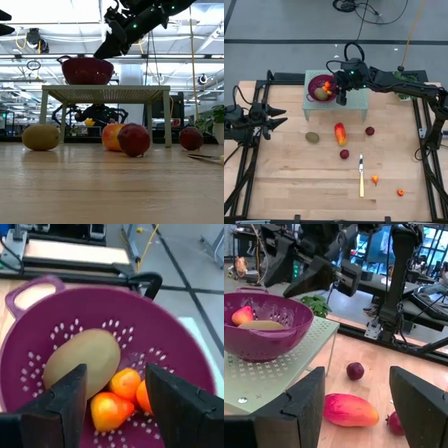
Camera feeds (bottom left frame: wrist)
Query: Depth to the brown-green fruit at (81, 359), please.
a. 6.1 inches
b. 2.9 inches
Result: a. 6.1 inches
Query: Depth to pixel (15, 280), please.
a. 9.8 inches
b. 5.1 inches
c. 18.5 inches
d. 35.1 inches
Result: c. 18.5 inches
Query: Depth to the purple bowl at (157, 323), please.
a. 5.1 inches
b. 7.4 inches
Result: b. 7.4 inches
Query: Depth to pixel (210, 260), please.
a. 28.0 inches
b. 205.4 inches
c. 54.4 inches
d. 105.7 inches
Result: d. 105.7 inches
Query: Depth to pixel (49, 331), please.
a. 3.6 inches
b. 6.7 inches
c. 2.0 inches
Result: b. 6.7 inches
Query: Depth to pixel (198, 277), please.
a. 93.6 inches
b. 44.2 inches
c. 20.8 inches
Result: a. 93.6 inches
